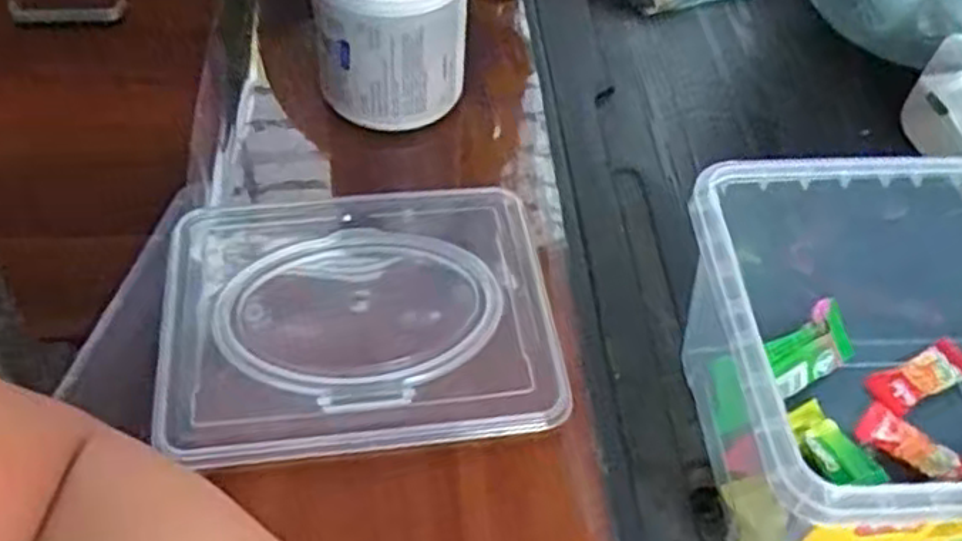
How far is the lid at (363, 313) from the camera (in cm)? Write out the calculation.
Endpoints: (159, 345), (551, 302)
Real size ≈ 19.7 cm
Size in pixels = √((551 − 159)² + (345 − 302)²) = 394 px
Focal length ≈ 890 px
Depth = focal length × real size ÷ size in pixels = 890 × 19.7 ÷ 394 = 44.5 cm
